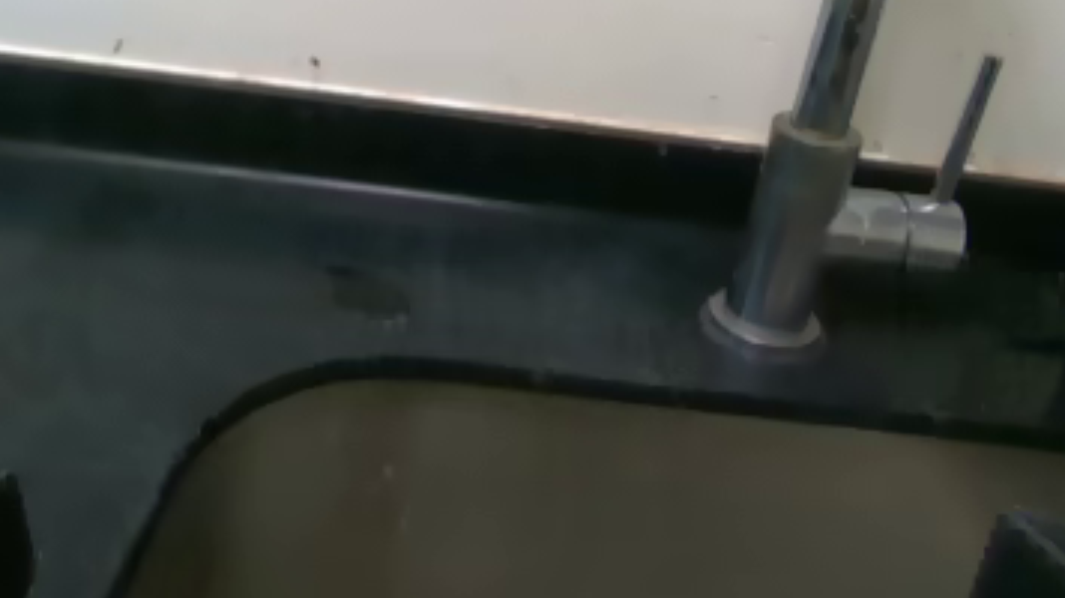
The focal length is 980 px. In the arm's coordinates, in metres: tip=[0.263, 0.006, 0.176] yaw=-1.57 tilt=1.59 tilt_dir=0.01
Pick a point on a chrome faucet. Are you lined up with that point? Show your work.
Chrome faucet: pixel (866, 7)
Where the gripper would land, going straight down: below the picture
Gap right in the picture ≈ 0.135 m
Gap up in the picture ≈ 0.293 m
Picture right, in the arm's axes = (cos(yaw), sin(yaw)) = (cos(-1.57), sin(-1.57)) = (0.001, -1.000)
Picture up, in the arm's axes = (-sin(yaw), cos(yaw)) = (1.000, 0.001)
Move = gap right * picture right + gap up * picture up = 0.135 * (0.001, -1.000) + 0.293 * (1.000, 0.001) = (0.293, -0.135) m
Target = tip + move = (0.263, 0.006) + (0.293, -0.135) = (0.556, -0.129) m
Length of the move = sqrt(0.293^2 + (-0.135)^2) = 0.323 m
Lined up (within 0.02 m)? 0.323 >= 0.02, so no
